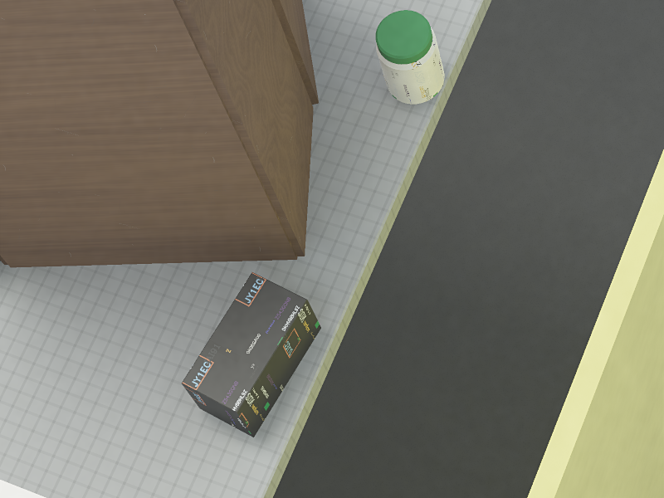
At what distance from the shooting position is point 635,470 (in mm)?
1873

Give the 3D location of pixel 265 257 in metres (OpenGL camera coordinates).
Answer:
(-0.067, -0.009, -1.809)

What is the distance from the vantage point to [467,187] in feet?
9.344

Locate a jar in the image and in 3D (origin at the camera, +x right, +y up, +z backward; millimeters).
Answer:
(409, 56), at (76, 187, -1772)

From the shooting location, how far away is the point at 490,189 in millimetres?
2840

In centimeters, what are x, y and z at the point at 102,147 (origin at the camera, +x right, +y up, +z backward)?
(-20.2, 9.0, -160.3)

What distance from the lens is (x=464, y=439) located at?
2680 mm

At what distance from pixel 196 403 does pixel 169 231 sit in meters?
0.168

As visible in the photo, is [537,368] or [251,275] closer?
[251,275]

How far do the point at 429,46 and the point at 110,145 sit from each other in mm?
359

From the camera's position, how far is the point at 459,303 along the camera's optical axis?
2.770 metres

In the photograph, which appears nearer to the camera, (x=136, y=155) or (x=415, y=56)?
(x=136, y=155)

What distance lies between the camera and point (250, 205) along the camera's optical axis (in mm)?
1698

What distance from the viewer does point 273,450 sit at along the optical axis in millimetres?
1731

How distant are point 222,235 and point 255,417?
0.182m

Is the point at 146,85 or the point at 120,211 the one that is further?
the point at 120,211

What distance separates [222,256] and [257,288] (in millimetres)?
102

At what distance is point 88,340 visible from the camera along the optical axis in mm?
1813
